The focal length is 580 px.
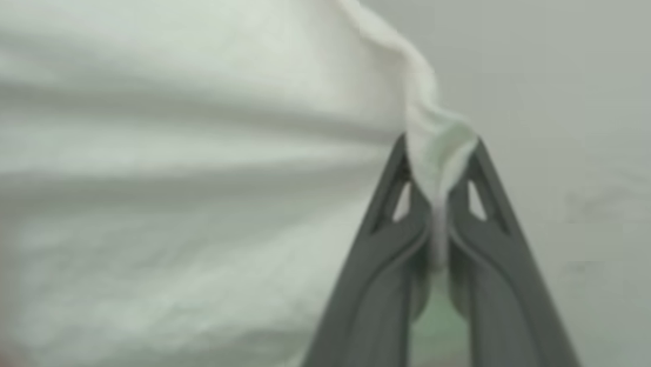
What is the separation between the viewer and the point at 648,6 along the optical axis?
1.682 ft

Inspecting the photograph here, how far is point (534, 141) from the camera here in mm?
617

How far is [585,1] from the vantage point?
52.4cm

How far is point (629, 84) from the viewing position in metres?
0.56

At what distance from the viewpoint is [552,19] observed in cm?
54.0

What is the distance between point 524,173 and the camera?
640 mm

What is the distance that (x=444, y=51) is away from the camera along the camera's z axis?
579mm

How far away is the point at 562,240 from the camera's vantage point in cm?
67.8

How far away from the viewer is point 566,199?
2.122 feet
